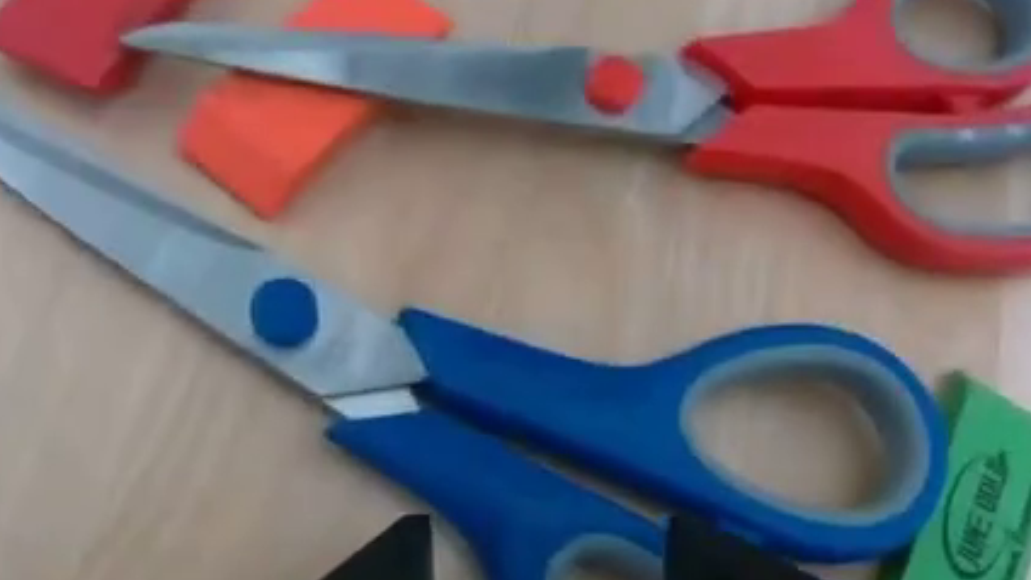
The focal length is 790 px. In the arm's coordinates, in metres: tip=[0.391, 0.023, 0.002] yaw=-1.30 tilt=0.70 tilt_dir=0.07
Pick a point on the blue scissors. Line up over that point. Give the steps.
Blue scissors: pixel (520, 406)
Going straight down, the gripper lands at: (543, 545)
Error right in the image ~ -0.003 m
Error up in the image ~ 0.020 m
Image right, in the arm's axes = (cos(yaw), sin(yaw)) = (cos(-1.30), sin(-1.30)) = (0.267, -0.964)
Image up, in the arm's axes = (-sin(yaw), cos(yaw)) = (0.964, 0.267)
Move = error right * image right + error up * image up = -0.003 * (0.267, -0.964) + 0.020 * (0.964, 0.267) = (0.018, 0.008) m
Target = tip + move = (0.391, 0.023) + (0.018, 0.008) = (0.409, 0.031) m
Length of the move = sqrt(0.018**2 + 0.008**2) = 0.01970 m
Lined up to begin with (within 0.02 m)? 0.01970 < 0.02, so yes
